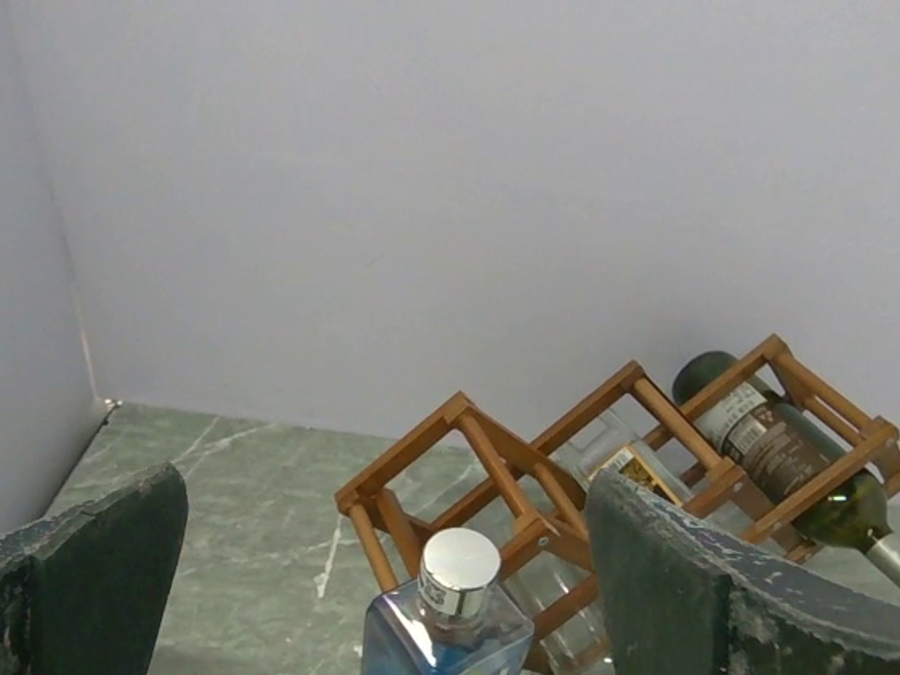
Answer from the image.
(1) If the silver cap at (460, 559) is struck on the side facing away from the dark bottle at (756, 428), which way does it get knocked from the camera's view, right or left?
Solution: Right
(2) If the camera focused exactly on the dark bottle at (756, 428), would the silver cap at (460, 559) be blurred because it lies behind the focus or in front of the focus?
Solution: In front of the focus
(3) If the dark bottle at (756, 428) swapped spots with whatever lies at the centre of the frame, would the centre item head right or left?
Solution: Right
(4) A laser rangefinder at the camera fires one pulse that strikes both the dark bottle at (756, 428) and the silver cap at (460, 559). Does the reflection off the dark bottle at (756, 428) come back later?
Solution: Yes
